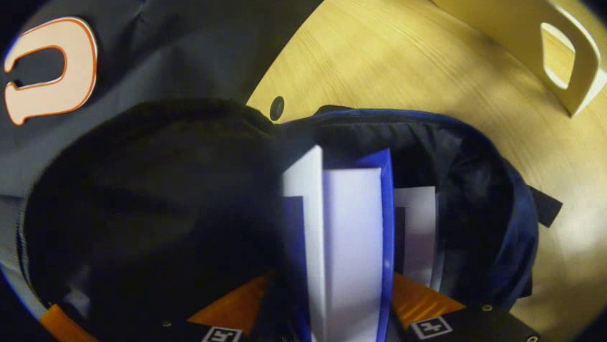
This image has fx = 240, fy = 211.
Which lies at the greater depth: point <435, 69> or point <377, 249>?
Point <435, 69>.
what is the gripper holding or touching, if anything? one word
book
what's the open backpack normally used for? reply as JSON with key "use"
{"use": "carrying belongings"}
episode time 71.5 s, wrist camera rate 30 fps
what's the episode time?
71.5 s
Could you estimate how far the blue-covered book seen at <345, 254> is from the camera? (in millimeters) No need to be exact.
92 mm.
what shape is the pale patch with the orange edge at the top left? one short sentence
It is shaped like a letter U on its side.
